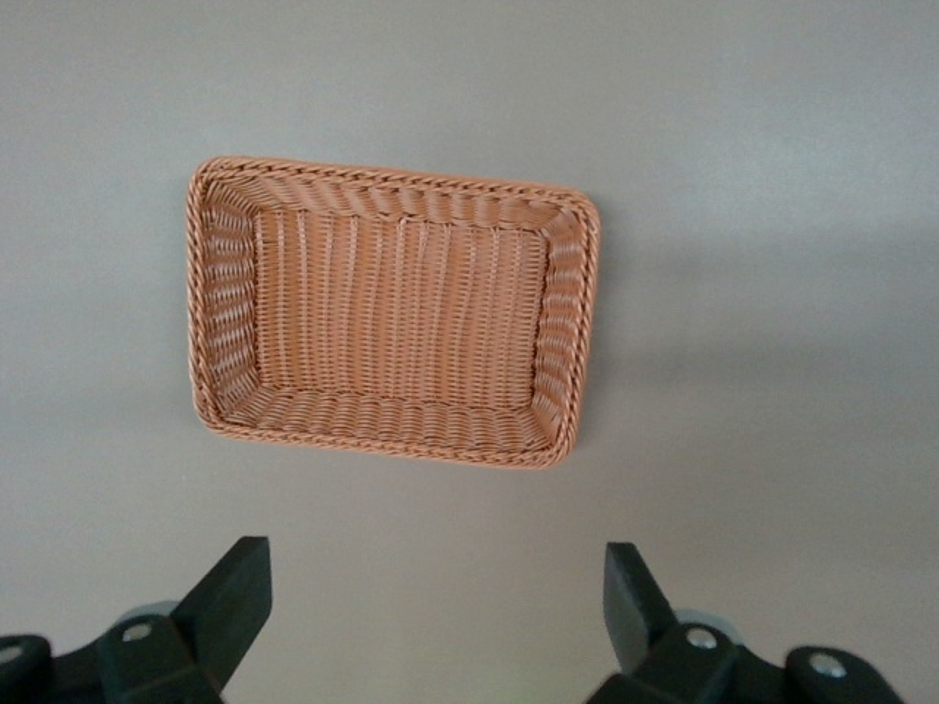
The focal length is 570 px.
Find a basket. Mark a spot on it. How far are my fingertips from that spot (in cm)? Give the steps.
Where the fingertips would meet: pixel (438, 573), depth ≈ 16.4 cm
Basket: pixel (386, 311), depth ≈ 54.5 cm
Ahead = object depth − fingertip depth = 54.5 − 16.4 = 38.1 cm
Right of the fingertips ≈ -7.3 cm
Down from the fingertips ≈ -10.7 cm
Distance = √(ahead² + right² + down²) = √(38.1² + (-7.3)² + (-10.7)²) = 40.2 cm
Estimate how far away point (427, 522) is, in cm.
59.5
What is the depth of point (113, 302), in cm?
55.3
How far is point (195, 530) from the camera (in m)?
0.604
